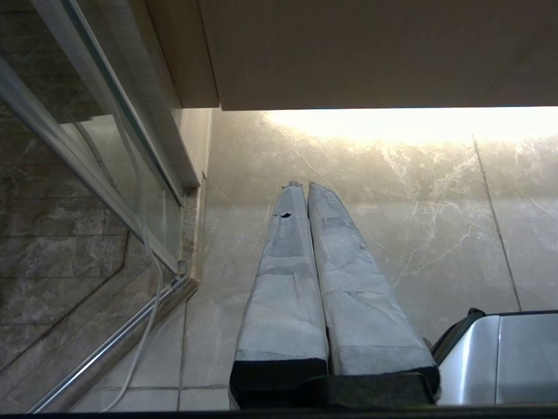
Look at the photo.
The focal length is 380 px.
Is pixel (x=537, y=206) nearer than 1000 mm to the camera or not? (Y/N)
Y
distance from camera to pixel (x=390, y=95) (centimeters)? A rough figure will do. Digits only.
54
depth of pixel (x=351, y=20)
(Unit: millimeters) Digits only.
428
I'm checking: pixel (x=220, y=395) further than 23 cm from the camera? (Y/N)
Y
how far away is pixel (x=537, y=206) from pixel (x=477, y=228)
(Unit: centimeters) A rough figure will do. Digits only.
13
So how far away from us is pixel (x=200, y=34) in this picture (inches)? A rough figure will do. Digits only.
17
